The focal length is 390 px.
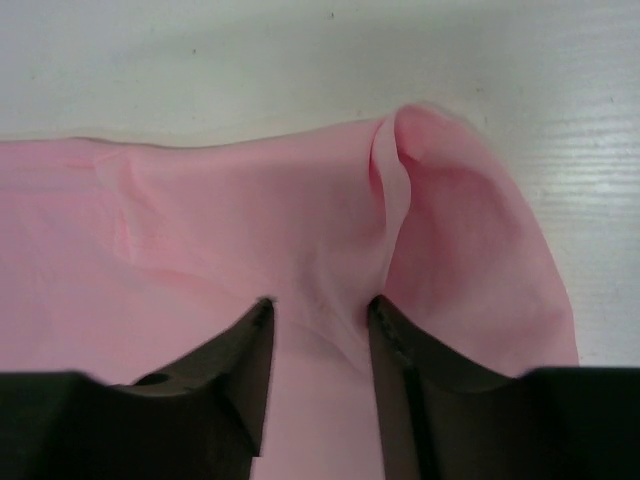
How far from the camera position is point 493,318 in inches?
5.81

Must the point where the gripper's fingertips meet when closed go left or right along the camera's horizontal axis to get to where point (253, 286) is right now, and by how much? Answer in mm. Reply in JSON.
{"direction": "left", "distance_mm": 32}

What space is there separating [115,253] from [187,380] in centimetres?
17.8

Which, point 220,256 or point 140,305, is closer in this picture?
point 220,256

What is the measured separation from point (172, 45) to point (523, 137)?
0.510 feet

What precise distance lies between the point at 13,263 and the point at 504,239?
31.0cm

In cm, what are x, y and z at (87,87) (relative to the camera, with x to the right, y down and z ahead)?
(-12.5, -8.2, 20.5)

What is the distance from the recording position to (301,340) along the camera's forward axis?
7.36 inches

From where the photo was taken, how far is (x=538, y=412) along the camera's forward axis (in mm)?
36

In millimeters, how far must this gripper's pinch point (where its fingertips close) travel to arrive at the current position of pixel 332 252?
25

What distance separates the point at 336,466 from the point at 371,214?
0.140 meters

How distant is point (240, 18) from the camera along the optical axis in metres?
0.163

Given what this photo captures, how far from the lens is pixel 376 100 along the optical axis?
0.151 metres

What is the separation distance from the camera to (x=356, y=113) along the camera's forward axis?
0.155m

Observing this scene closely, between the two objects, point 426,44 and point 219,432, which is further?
point 426,44

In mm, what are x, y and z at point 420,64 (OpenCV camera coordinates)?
(35, -65, 142)

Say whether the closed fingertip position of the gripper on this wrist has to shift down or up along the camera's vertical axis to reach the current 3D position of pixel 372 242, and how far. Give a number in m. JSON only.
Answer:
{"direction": "up", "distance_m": 0.023}

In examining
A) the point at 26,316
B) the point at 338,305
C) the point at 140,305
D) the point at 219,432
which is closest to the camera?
the point at 219,432

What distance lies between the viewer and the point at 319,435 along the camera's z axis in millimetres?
203

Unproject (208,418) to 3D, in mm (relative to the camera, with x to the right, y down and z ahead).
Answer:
(-18, 27, 61)

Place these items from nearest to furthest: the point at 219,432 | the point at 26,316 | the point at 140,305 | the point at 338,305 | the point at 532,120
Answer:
1. the point at 219,432
2. the point at 532,120
3. the point at 338,305
4. the point at 140,305
5. the point at 26,316

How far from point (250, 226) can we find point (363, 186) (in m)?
0.057

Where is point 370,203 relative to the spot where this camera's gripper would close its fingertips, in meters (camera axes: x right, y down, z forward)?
(0.019, -0.038, 0.001)

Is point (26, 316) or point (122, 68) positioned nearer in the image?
point (122, 68)

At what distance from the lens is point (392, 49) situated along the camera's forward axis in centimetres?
14.4

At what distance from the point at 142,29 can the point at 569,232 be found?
0.203m

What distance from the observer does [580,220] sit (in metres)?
0.135
